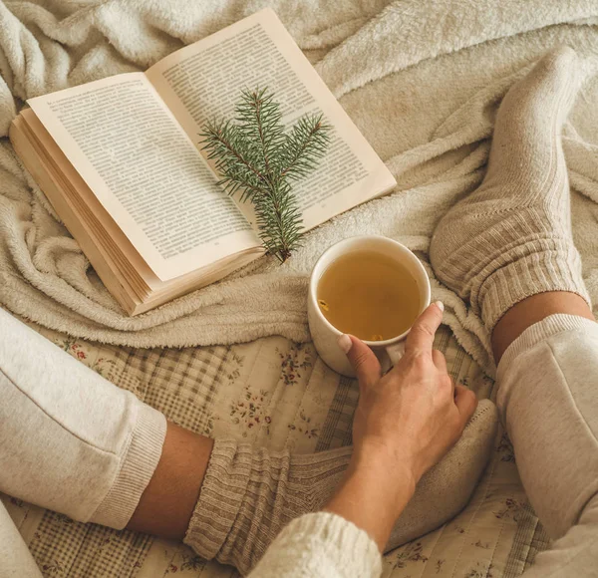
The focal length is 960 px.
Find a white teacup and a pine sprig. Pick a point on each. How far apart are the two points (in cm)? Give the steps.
White teacup: pixel (331, 332), depth ≈ 75.0 cm
Pine sprig: pixel (266, 162), depth ≈ 79.9 cm
Offset across the image ≈ 14.9 cm
Depth offset = 79.9 - 75.0 = 4.9 cm
Straight-line distance = sqrt(offset across the image^2 + depth offset^2) = sqrt(14.9^2 + 4.9^2) = 15.7 cm
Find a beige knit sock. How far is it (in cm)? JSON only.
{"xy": [310, 483], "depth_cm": 75.0}
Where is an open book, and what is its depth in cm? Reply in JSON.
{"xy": [165, 167], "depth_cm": 81.7}
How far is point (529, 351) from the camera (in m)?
0.751
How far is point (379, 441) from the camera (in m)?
0.701
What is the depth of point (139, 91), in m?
0.843
